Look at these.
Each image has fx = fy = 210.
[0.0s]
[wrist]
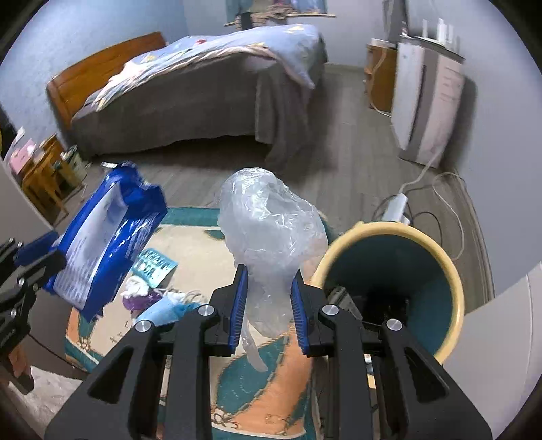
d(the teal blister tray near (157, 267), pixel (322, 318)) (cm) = 34.6
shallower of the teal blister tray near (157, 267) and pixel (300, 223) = pixel (300, 223)
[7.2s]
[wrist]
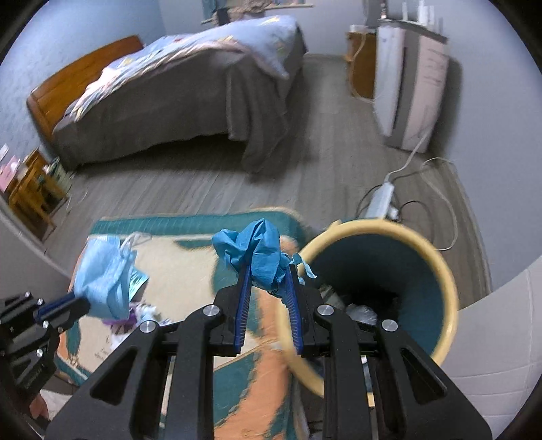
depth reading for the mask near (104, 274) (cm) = 13.0
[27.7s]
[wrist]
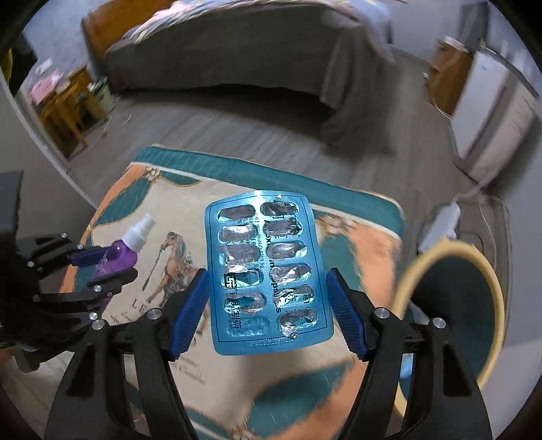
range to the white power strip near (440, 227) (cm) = 45.3
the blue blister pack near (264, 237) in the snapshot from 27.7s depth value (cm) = 12.0
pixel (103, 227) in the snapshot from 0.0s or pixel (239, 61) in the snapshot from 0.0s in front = pixel (103, 227) in the snapshot from 0.0s
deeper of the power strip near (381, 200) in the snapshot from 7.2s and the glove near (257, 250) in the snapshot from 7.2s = power strip
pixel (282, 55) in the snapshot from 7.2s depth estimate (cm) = 72.1
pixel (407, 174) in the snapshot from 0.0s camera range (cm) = 75.1
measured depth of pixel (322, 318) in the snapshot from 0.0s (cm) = 7.5
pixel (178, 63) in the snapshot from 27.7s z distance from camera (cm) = 75.0
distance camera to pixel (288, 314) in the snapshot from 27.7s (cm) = 10.5
